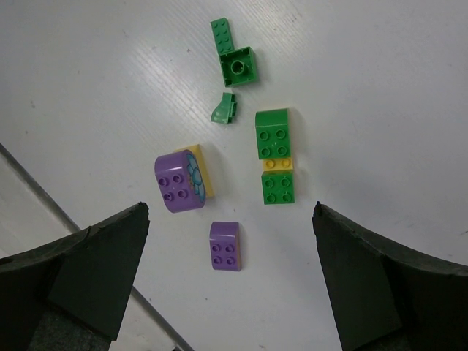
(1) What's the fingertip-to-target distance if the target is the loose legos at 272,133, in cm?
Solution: 14.7 cm
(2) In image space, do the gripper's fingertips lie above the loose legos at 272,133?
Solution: no
